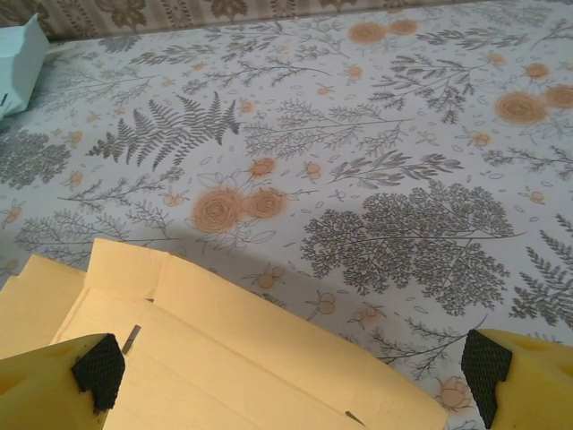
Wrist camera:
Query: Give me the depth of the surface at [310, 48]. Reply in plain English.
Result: The surface at [310, 48] has a depth from the camera of 39.0 cm.
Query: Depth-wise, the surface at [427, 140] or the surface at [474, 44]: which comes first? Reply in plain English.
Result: Of the two, the surface at [427, 140] and the surface at [474, 44], the one nearest the camera is the surface at [427, 140].
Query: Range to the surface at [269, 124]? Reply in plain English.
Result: The range from the camera to the surface at [269, 124] is 33.9 cm.
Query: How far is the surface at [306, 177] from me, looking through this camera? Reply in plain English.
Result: Seen from the camera, the surface at [306, 177] lies at a depth of 30.2 cm.
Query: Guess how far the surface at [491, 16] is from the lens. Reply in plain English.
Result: The surface at [491, 16] lies at roughly 37.9 cm from the camera.
